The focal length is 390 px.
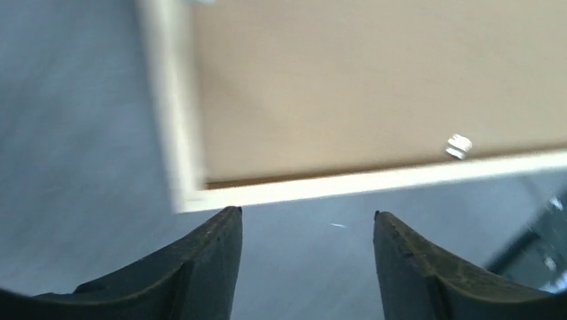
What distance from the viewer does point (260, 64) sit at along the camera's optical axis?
234 millimetres

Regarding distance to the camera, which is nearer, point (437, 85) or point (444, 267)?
point (444, 267)

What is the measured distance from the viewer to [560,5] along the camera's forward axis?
9.87 inches

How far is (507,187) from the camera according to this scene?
1.059ft

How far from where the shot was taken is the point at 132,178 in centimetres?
25.0

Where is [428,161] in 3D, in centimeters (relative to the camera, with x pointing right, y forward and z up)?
(10.9, 28.3, -0.1)

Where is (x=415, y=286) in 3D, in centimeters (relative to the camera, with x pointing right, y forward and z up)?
(2.8, 7.9, -2.7)

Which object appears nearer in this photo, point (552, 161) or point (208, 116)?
point (208, 116)

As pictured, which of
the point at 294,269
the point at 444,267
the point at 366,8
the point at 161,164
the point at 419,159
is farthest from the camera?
the point at 294,269

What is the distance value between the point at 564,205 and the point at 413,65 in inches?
9.33

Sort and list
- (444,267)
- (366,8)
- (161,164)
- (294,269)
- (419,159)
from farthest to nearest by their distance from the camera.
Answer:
1. (294,269)
2. (419,159)
3. (161,164)
4. (366,8)
5. (444,267)

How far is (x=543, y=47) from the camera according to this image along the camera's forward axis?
0.26 metres

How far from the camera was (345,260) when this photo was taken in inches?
12.62

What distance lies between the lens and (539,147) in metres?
0.30

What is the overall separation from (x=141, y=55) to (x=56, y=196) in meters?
0.10

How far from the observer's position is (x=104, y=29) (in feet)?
0.69

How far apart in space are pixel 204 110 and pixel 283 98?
49 mm

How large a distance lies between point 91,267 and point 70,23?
15.9 cm

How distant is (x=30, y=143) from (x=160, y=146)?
0.07 metres

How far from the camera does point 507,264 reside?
36.4 cm

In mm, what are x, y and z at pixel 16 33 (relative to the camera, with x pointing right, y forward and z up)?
(-133, 204, 63)

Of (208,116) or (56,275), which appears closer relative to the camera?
(208,116)

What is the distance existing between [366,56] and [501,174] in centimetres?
17.1
